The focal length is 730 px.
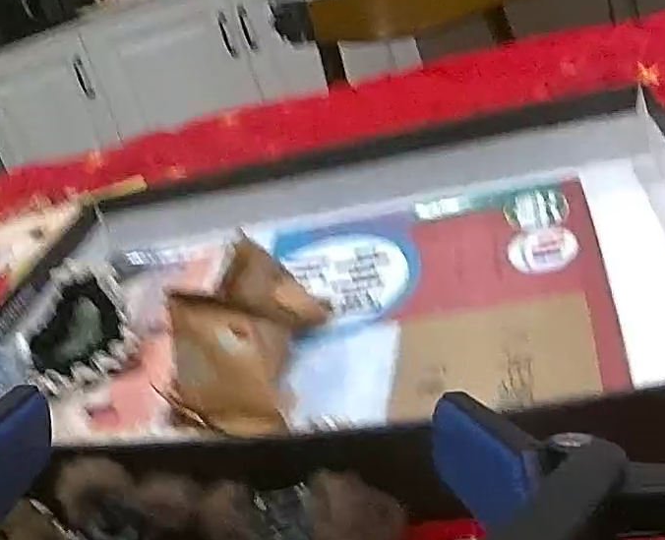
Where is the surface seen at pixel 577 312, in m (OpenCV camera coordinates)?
(0.092, 0.016, 0.263)

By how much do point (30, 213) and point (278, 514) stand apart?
0.457 meters

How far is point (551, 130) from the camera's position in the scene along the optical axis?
359 mm

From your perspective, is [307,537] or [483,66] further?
[483,66]

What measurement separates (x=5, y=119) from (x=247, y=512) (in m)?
2.182

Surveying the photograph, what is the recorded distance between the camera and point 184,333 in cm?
25.6

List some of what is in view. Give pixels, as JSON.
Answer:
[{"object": "braided band", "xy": [211, 510]}]

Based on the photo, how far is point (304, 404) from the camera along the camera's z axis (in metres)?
0.267

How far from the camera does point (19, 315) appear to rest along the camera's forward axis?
13.81 inches

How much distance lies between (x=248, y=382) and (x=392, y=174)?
17.1 cm

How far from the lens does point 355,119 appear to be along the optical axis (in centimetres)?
53.0

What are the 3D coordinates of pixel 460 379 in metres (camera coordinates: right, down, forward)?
(0.045, 0.038, 0.254)

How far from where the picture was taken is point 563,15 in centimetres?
132.3

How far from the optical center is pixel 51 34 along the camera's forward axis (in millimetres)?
1894

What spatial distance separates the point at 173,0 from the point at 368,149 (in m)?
1.611

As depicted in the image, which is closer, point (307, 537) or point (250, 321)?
point (307, 537)

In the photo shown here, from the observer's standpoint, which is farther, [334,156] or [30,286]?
[334,156]

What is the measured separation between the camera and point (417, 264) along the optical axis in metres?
0.327
